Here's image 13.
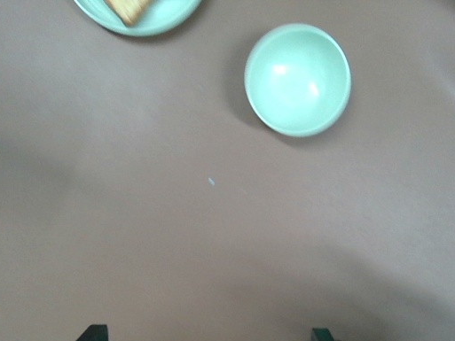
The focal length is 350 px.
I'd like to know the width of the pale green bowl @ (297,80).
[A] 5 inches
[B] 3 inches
A
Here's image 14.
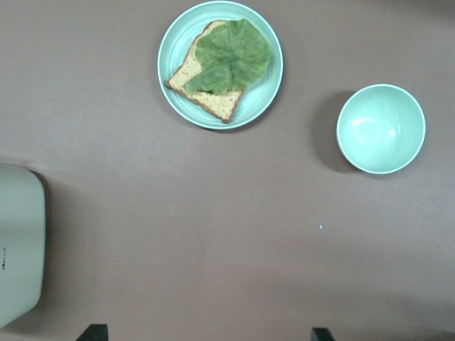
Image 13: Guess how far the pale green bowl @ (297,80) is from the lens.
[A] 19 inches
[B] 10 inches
A
